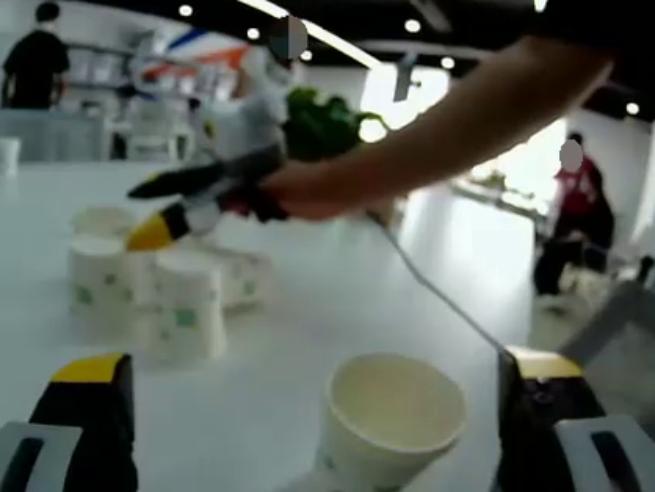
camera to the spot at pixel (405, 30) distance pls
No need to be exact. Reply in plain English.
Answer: 4278 mm from the camera.
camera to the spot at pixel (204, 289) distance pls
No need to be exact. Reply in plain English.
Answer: 238 mm from the camera.
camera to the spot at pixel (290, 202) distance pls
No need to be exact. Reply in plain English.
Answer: 319 mm from the camera.
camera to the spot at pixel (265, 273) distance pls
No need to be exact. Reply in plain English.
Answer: 349 mm from the camera.
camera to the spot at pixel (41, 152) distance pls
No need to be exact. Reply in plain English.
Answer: 726 mm from the camera.
